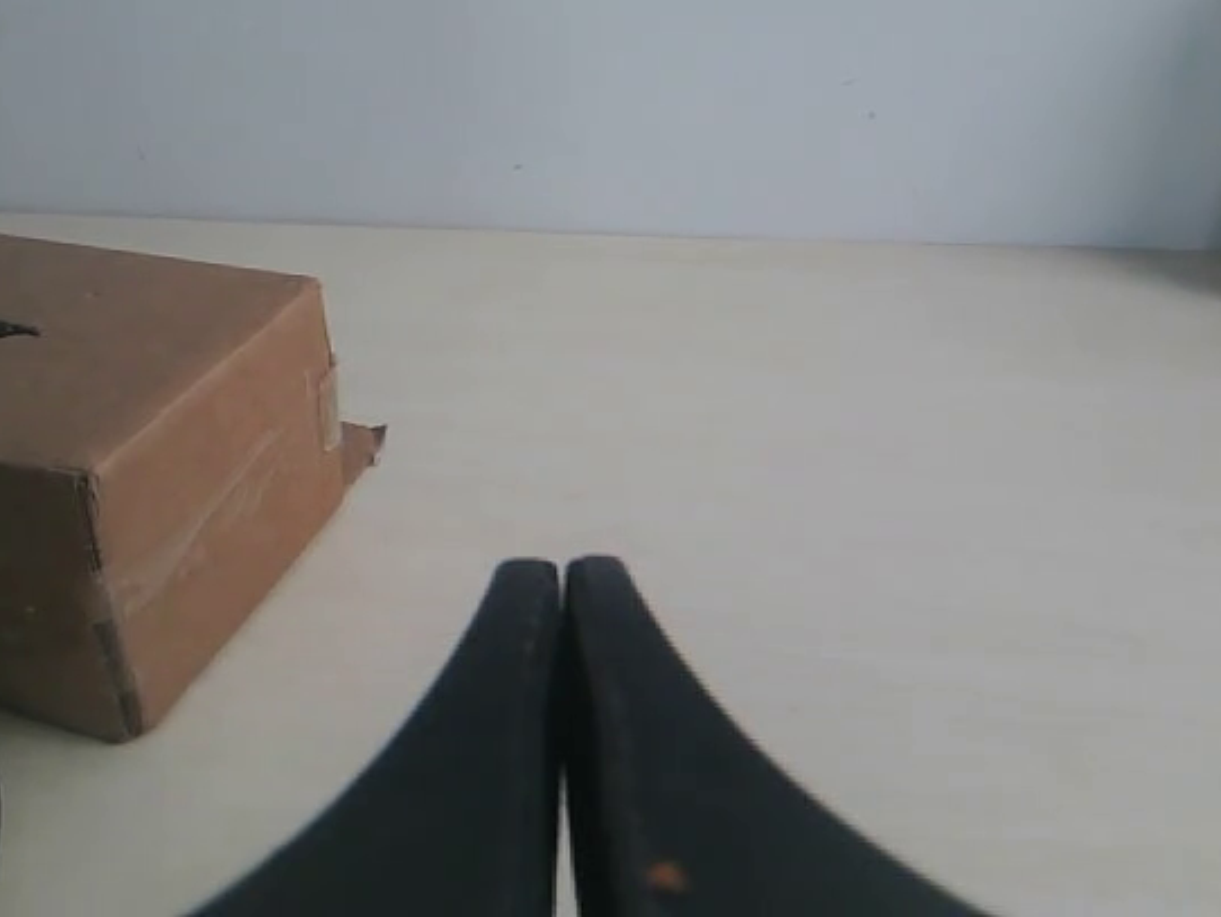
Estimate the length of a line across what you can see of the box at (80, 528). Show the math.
Physical size ≈ 16.8 cm
Endpoints: (54, 721), (119, 252)
Apparent size = √((119 - 54)² + (721 - 252)²) = 473 px
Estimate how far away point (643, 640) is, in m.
0.097
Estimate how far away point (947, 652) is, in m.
0.380
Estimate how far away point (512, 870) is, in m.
0.064
